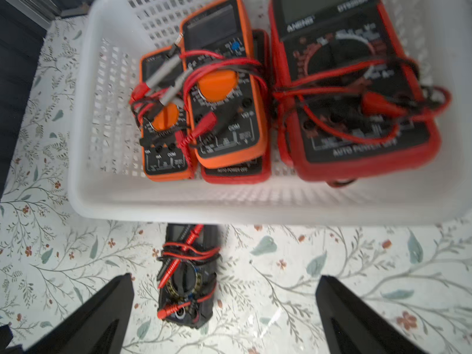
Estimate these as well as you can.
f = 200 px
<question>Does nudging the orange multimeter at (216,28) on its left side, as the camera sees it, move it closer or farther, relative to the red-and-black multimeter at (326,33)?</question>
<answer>closer</answer>
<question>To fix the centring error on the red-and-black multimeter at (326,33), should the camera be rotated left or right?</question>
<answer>right</answer>
